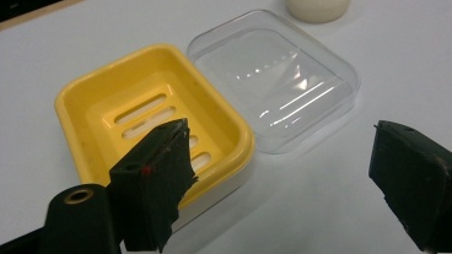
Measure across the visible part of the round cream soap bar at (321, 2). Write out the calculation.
True size ≈ 6.3 cm
Opposite edges: (285, 2), (350, 2)
Apparent size = 350 − 285 = 65 px
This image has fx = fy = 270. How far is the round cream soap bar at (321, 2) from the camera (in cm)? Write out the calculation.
Depth = focal length × true size ÷ apparent size = 270 × 6.3 ÷ 65 = 26.2 cm
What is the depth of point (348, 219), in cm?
15.5
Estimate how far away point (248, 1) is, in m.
0.300
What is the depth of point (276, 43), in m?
0.252
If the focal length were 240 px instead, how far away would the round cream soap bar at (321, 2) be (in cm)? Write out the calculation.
Depth = focal length × true size ÷ apparent size = 240 × 6.3 ÷ 65 = 23.3 cm
